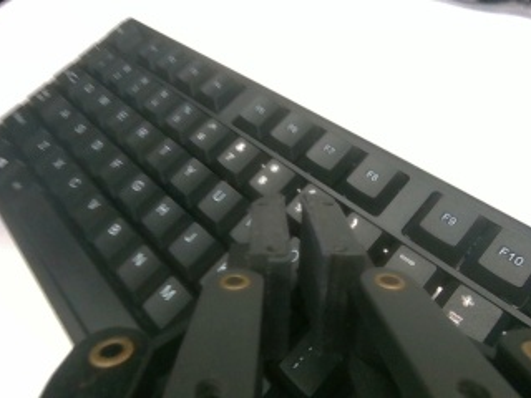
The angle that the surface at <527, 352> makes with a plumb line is 53°.
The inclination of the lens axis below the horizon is 57°.
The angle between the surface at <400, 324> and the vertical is 47°.
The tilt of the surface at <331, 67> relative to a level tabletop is 0°.
